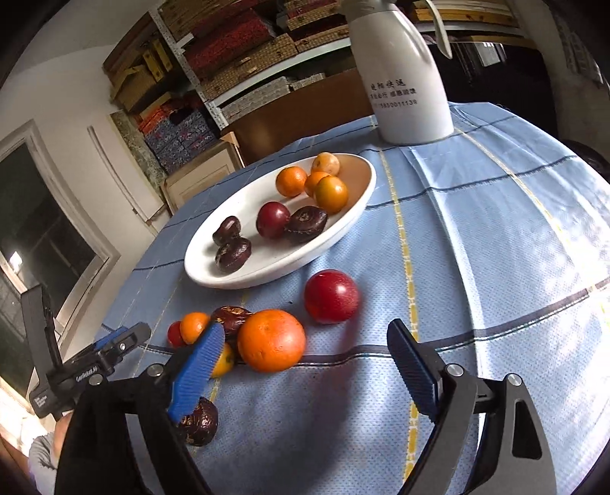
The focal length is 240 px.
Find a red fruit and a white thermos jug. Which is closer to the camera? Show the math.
Red fruit: at (331, 294), depth: about 14.8 cm
White thermos jug: at (395, 78), depth: about 25.0 cm
Compare the depths: 14.8 < 25.0
Closer: red fruit
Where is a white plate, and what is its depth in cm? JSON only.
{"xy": [357, 172], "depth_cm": 27.1}
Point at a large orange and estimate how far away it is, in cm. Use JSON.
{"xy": [272, 341], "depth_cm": 13.6}
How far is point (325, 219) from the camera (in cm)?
22.3
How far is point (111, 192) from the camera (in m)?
1.007
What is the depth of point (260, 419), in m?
0.129
